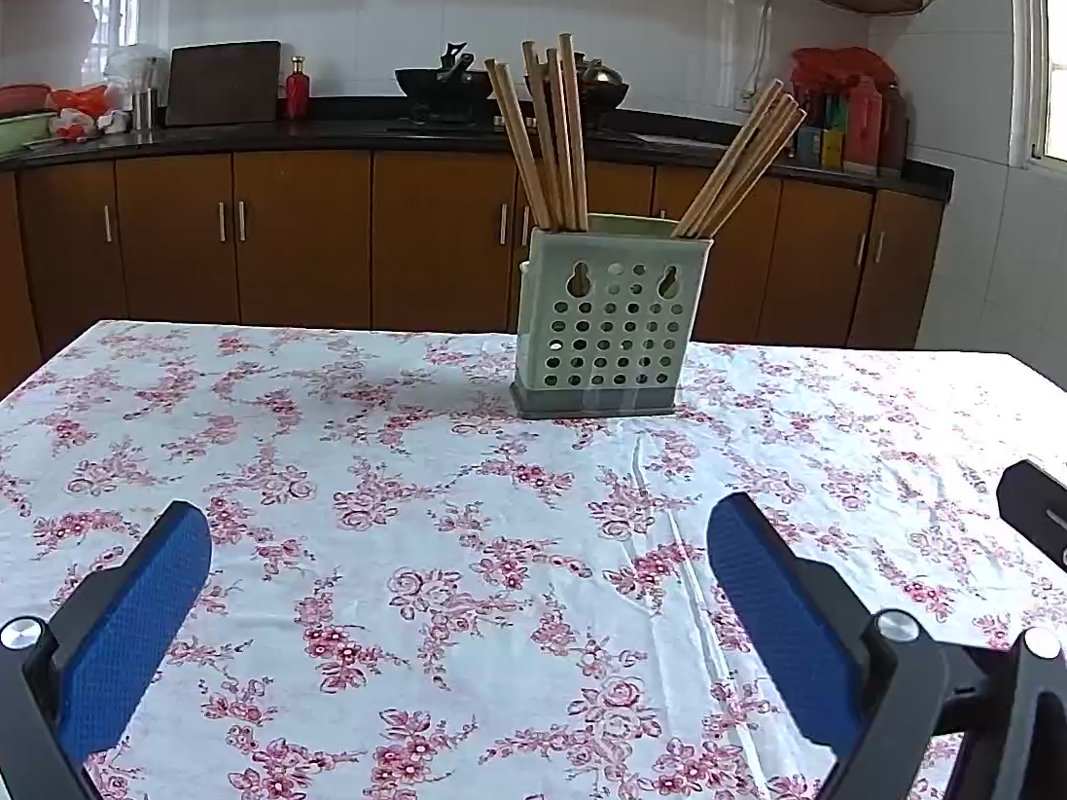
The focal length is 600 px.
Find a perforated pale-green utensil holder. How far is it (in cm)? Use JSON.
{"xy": [610, 298], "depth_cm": 39.9}
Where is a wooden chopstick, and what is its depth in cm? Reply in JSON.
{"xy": [766, 95], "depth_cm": 32.6}
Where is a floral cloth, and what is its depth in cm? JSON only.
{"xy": [464, 688], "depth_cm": 21.4}
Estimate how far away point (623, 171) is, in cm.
148.4
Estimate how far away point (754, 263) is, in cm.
158.0
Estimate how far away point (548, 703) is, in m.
0.21
